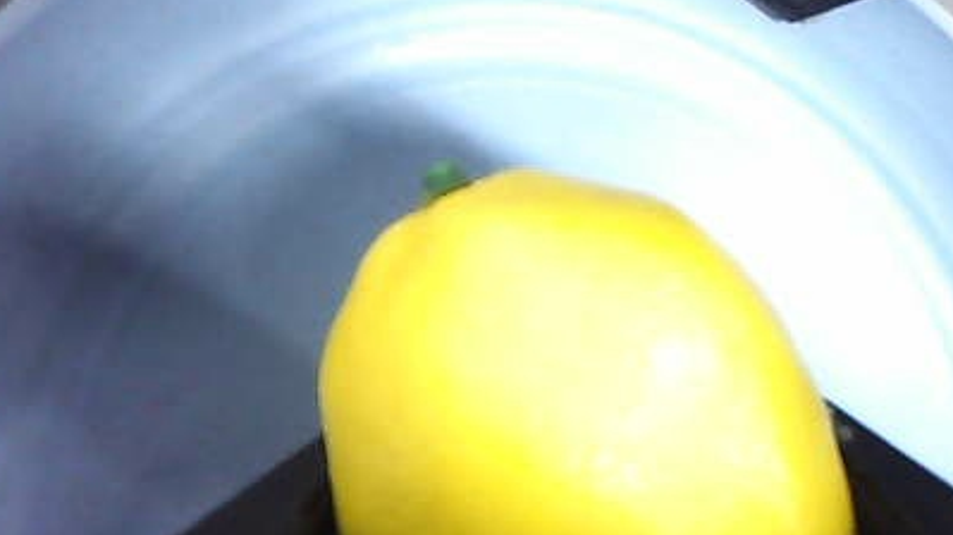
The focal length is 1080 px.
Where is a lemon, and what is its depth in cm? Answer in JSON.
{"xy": [588, 478], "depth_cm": 8.8}
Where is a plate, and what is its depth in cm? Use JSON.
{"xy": [94, 244], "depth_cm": 18.4}
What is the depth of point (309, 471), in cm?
10.9
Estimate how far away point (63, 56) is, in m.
0.178
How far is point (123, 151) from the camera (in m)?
0.188
